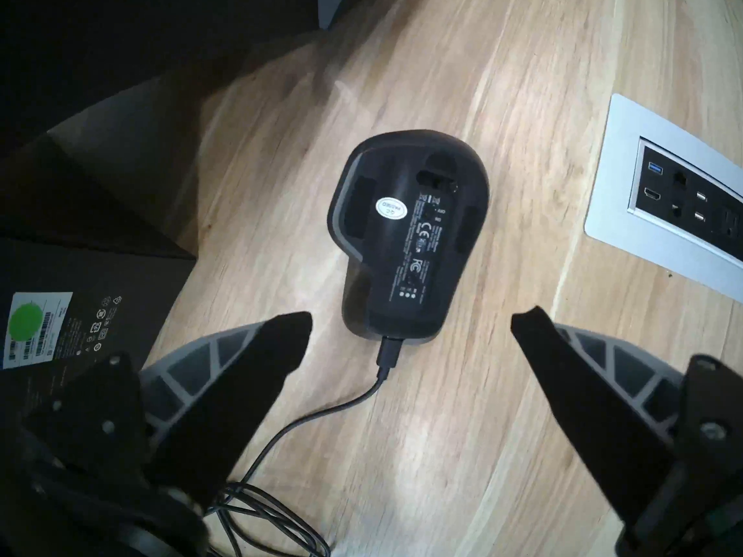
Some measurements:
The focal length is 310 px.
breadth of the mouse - 8 centimetres
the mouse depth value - 16 centimetres
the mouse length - 12 centimetres
